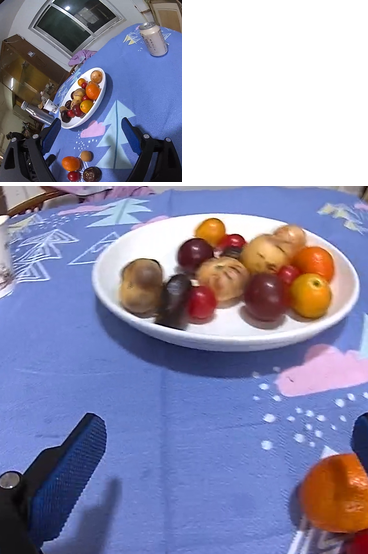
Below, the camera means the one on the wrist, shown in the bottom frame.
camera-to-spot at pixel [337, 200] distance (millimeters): 527
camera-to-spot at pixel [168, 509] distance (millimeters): 154
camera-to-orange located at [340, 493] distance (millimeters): 114
